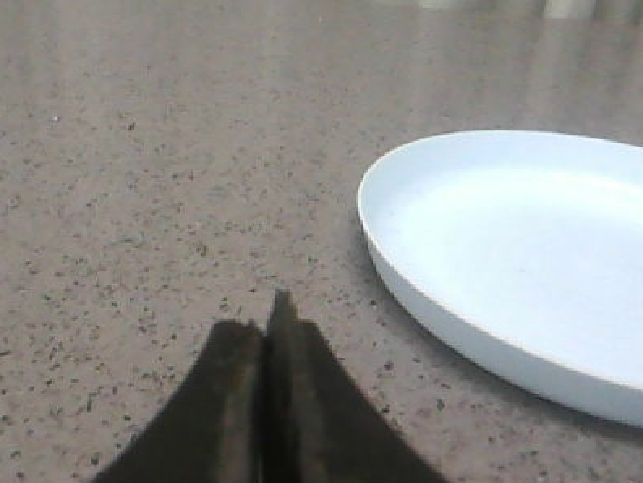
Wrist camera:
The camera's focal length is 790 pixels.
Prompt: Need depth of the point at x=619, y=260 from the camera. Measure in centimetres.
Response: 31.7 cm

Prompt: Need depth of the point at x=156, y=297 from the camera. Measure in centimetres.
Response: 25.9 cm

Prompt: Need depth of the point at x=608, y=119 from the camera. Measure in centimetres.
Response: 46.8 cm

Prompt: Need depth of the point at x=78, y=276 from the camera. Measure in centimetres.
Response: 26.5 cm

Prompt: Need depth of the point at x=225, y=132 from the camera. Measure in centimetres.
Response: 39.0 cm

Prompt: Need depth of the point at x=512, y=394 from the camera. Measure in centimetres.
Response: 24.0 cm

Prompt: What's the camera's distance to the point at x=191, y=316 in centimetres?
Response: 25.3 cm

